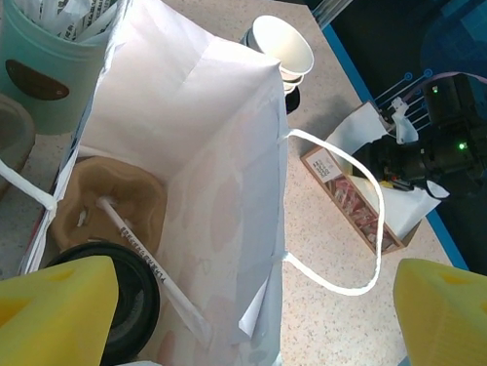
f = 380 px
Q: Judged from the camera's view, is the sentence 'the cardboard carrier seen at (123, 196) is not on the gripper's right' false or true?
A: true
Q: Compared with the right side of the image, does the left side show more or less of the cardboard carrier seen at (123, 196)?
A: more
Q: Which way should I slide the crop box to centre the takeout coffee seen at (138, 303), right or left?
A: left
